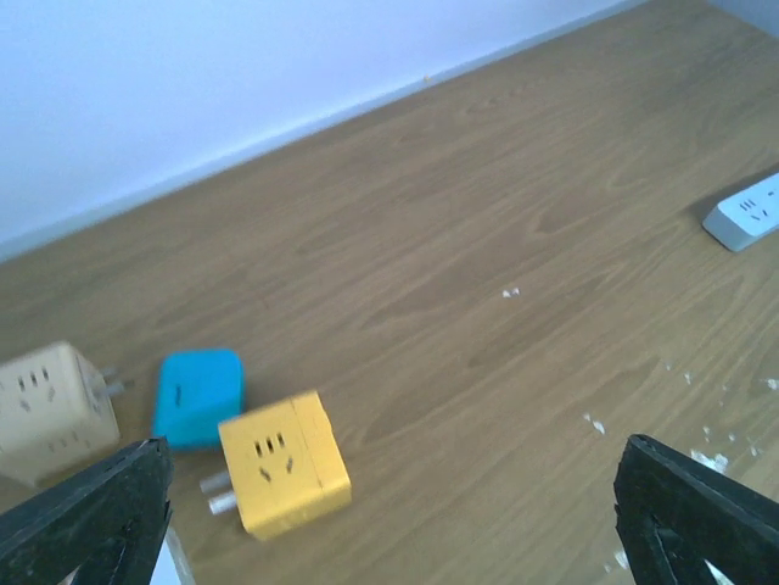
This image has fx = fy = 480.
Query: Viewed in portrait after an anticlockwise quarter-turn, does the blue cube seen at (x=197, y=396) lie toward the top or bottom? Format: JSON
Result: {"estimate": "bottom"}
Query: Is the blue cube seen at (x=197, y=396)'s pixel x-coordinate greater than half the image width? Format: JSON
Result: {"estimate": "no"}
